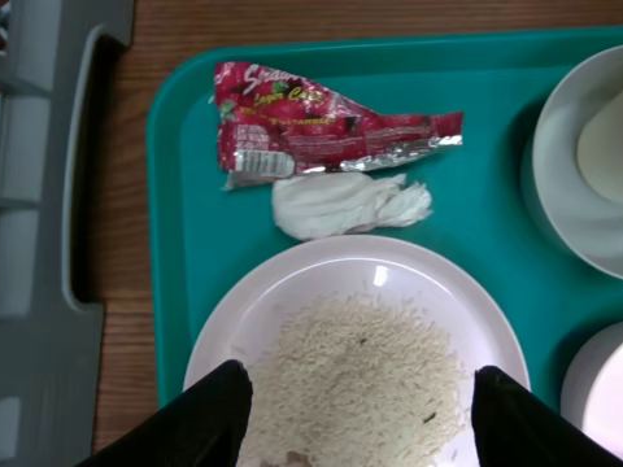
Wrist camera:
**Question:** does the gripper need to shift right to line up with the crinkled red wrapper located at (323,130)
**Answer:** No.

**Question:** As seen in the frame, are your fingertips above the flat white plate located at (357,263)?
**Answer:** No.

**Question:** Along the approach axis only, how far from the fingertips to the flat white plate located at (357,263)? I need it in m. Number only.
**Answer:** 0.130

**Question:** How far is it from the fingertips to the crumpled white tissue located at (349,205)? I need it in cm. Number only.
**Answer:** 13.4

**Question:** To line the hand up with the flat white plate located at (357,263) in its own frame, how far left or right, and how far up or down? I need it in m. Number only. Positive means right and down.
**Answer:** [-0.002, 0.044]

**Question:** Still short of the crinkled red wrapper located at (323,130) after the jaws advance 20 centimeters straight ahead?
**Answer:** No.

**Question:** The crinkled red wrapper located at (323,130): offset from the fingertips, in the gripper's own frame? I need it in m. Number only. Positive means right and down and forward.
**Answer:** [-0.020, -0.025, 0.149]

